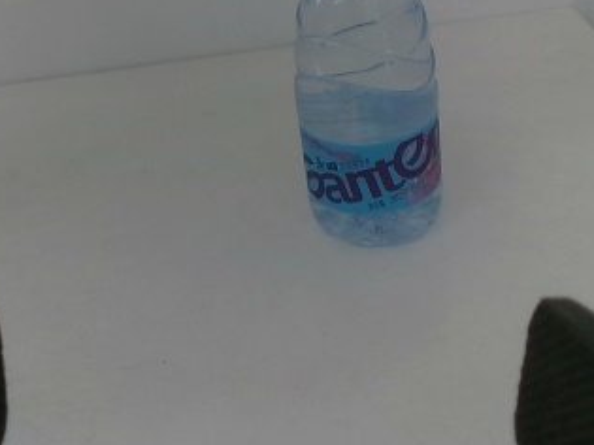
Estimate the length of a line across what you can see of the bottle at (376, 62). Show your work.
Actual span ≈ 6.1 cm
Edges: (297, 67), (434, 60)
Apparent span = √((434 − 297)² + (67 − 60)²) = 137 px
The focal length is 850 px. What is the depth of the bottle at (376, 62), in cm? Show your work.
Depth = focal length × actual span / apparent span = 850 × 6.1 / 137 = 37.8 cm
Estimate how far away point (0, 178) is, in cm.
52.7
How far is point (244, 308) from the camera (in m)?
0.387
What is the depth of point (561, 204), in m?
0.418
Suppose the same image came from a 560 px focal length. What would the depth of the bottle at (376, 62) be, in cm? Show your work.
Depth = focal length × actual span / apparent span = 560 × 6.1 / 137 = 24.9 cm
